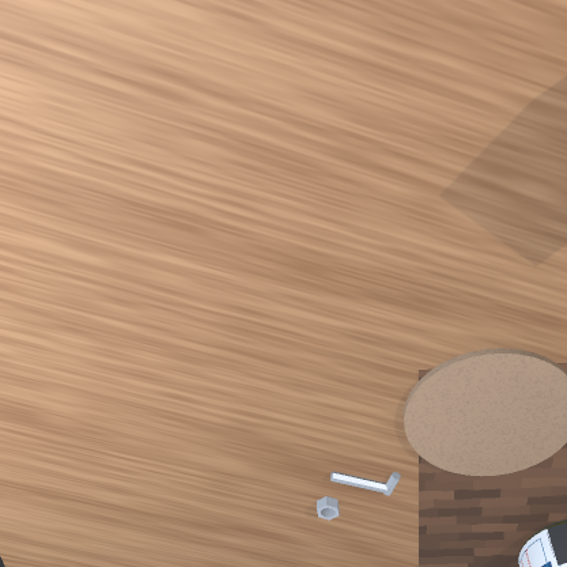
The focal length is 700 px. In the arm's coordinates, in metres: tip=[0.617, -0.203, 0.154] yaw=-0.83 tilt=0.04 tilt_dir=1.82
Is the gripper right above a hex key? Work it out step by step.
Hex key: at (367, 482)
Spot straight below the gripper: (315, 81)
Gap right in the image ≈ 0.030 m
Gap up in the image ≈ -0.241 m
Image right, in the arm's axes = (cos(yaw), sin(yaw)) = (cos(-0.83), sin(-0.83)) = (0.675, -0.738)
Image up, in the arm's axes = (-sin(yaw), cos(yaw)) = (0.738, 0.675)
Move = gap right × image right + gap up × image up = 0.030 × (0.675, -0.738) + (-0.241) × (0.738, 0.675) = (-0.158, -0.185) m
New position = tip + move = (0.617, -0.203) + (-0.158, -0.185) = (0.459, -0.388) m
Distance to move = √((-0.158)² + (-0.185)²) = 0.243 m
Lined up (within 0.02 m)? 0.243 ≥ 0.02, so no
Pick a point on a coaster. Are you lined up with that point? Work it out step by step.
Coaster: at (492, 412)
Spot straight below the gripper: (315, 81)
Gap right in the image ≈ 0.095 m
Gap up in the image ≈ -0.180 m
Image right, in the arm's axes = (cos(yaw), sin(yaw)) = (cos(-0.83), sin(-0.83)) = (0.675, -0.738)
Image up, in the arm's axes = (-sin(yaw), cos(yaw)) = (0.738, 0.675)
Move = gap right × image right + gap up × image up = 0.095 × (0.675, -0.738) + (-0.180) × (0.738, 0.675) = (-0.069, -0.192) m
New position = tip + move = (0.617, -0.203) + (-0.069, -0.192) = (0.548, -0.395) m
Distance to move = √((-0.069)² + (-0.192)²) = 0.204 m
Lined up (within 0.02 m)? 0.204 ≥ 0.02, so no
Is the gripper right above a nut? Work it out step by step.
Nut: at (328, 507)
Spot straight below the gripper: (315, 81)
Gap right in the image ≈ 0.007 m
Gap up in the image ≈ -0.262 m
Image right, in the arm's axes = (cos(yaw), sin(yaw)) = (cos(-0.83), sin(-0.83)) = (0.675, -0.738)
Image up, in the arm's axes = (-sin(yaw), cos(yaw)) = (0.738, 0.675)
Move = gap right × image right + gap up × image up = 0.007 × (0.675, -0.738) + (-0.262) × (0.738, 0.675) = (-0.189, -0.182) m
New position = tip + move = (0.617, -0.203) + (-0.189, -0.182) = (0.428, -0.385) m
Distance to move = √((-0.189)² + (-0.182)²) = 0.262 m
Lined up (within 0.02 m)? 0.262 ≥ 0.02, so no
